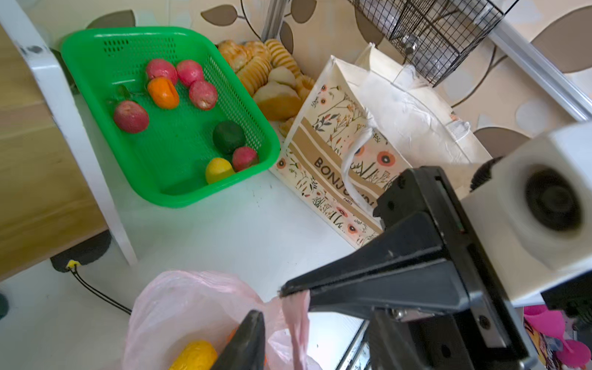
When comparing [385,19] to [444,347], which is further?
[385,19]

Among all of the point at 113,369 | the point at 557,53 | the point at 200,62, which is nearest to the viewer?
the point at 113,369

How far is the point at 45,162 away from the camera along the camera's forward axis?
0.306 metres

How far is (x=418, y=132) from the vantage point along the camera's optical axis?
0.509 meters

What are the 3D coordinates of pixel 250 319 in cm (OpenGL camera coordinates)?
(-1.5, -4.3, -8.8)

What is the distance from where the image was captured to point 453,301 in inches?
4.15

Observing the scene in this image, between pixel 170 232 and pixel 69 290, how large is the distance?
143 mm

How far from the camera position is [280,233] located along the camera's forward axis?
0.536 metres

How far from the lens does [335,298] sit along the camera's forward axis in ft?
0.361

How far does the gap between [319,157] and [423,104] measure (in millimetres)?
238

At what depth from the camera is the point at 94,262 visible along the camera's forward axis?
414 mm

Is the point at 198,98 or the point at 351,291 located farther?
the point at 198,98

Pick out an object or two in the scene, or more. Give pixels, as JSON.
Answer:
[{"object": "yellow fruit", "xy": [190, 363]}]

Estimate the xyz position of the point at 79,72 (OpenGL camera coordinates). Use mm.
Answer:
(-357, 176, -448)

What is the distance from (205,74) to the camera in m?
0.621

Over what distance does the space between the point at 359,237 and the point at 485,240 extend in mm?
460

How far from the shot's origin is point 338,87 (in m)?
0.380

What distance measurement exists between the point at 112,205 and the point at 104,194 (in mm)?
24
